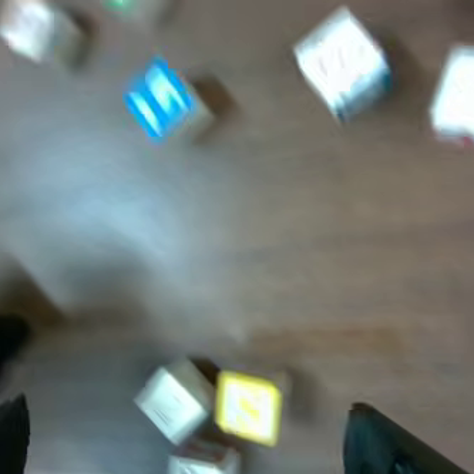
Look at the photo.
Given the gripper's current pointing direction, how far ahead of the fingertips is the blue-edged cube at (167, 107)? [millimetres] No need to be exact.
186 mm
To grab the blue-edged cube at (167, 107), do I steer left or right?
left
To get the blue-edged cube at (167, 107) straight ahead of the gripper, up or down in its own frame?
up
